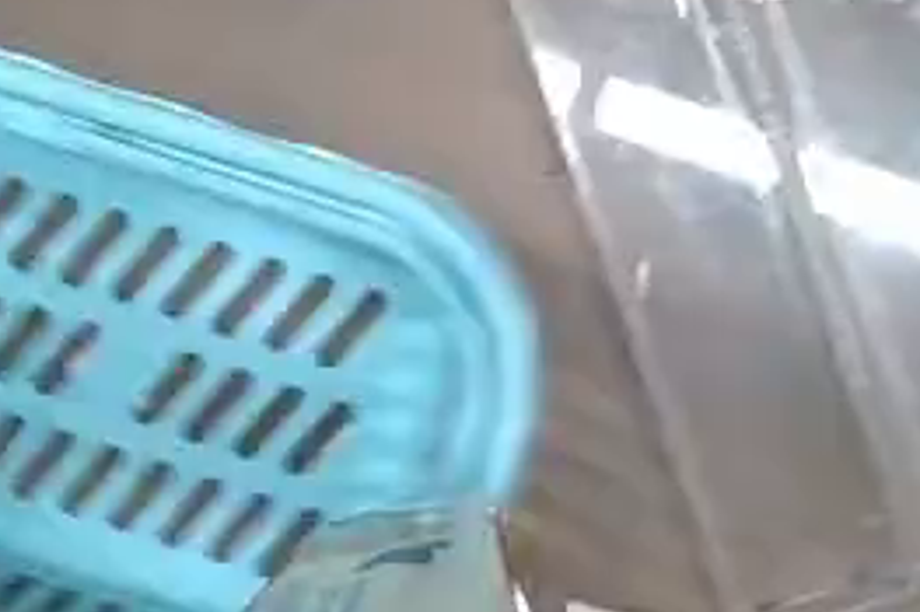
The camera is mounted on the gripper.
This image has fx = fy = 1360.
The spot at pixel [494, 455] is 0.179 m above the table.
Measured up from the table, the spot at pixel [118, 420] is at 0.000 m.
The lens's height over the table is 0.542 m.
